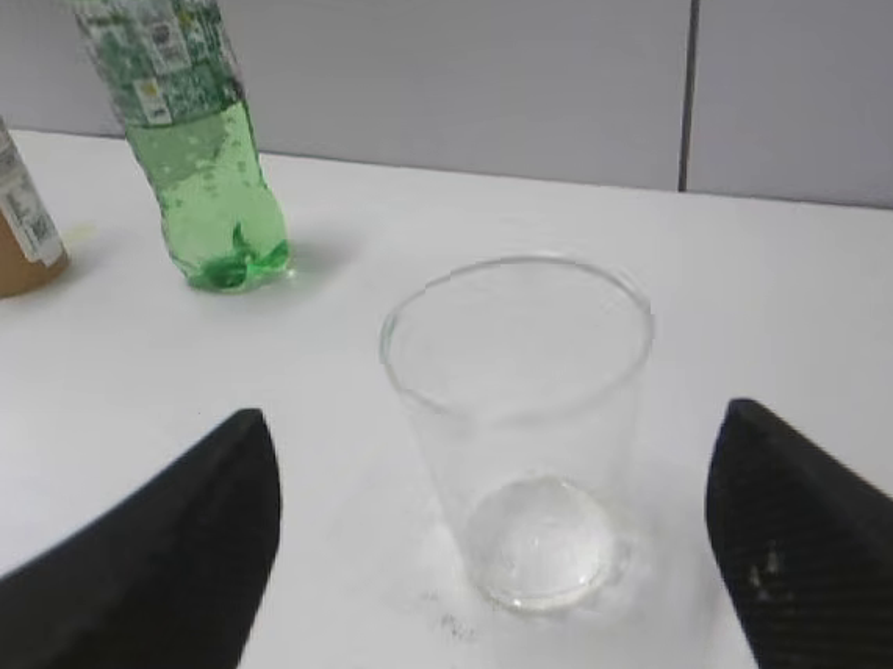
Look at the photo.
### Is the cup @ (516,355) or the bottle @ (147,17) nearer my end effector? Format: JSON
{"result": "cup"}

